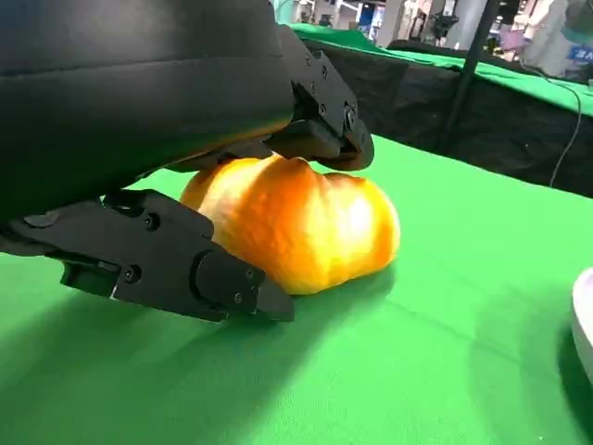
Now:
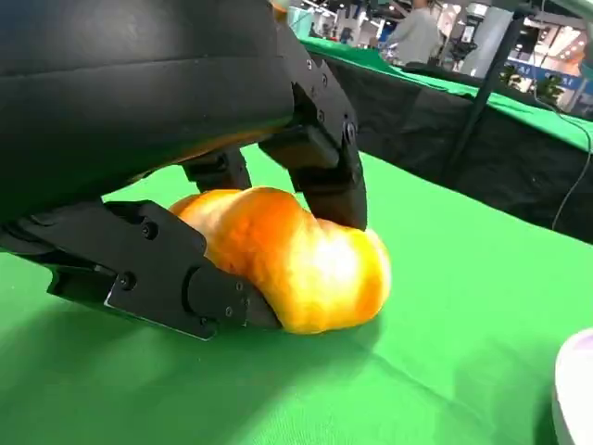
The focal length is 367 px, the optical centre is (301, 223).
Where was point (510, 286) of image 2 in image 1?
[518, 239]
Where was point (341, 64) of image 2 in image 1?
[328, 48]
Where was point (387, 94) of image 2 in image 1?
[375, 73]
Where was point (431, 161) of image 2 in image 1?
[424, 137]
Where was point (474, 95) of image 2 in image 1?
[461, 66]
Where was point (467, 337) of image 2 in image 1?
[483, 285]
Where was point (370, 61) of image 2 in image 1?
[354, 42]
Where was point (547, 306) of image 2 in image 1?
[554, 254]
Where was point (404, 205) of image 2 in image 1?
[405, 174]
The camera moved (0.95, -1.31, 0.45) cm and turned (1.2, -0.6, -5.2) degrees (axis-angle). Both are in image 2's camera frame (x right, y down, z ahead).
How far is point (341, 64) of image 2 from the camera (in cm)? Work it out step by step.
Match in image 1: (328, 48)
Lens distortion: small
With the camera's turn undone = (328, 48) rotated by (-1.2, 0.6, 5.2) degrees = (347, 60)
Shift in x = 347 - 341 = 6 px, too small to triangulate
Depth: about 88.9 cm
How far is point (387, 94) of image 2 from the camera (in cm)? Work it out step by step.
Match in image 1: (375, 73)
Lens distortion: small
With the camera's turn undone = (375, 73) rotated by (-1.2, 0.6, 5.2) degrees = (391, 89)
Shift in y = 89 - 94 = -5 px, too small to triangulate
Depth: about 84.4 cm
